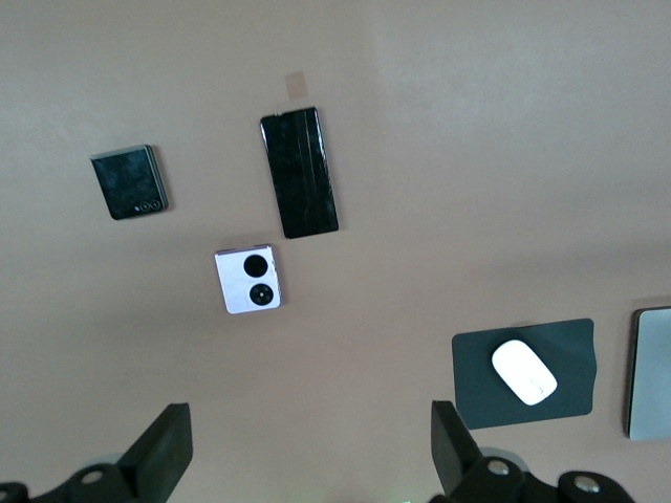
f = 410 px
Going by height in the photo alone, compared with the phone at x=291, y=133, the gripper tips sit lower.
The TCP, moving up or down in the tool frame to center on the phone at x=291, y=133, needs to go 18.3 cm up.
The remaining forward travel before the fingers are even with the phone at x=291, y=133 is 35.3 cm.
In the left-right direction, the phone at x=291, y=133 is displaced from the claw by 4.8 cm to the left.
